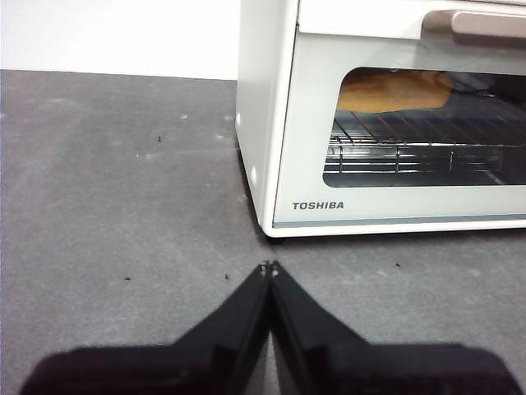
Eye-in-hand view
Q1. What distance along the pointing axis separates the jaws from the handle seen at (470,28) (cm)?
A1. 11.0 cm

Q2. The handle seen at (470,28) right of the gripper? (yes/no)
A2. yes

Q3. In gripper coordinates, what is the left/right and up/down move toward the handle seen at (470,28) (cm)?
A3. right: 10.4 cm; up: 8.6 cm

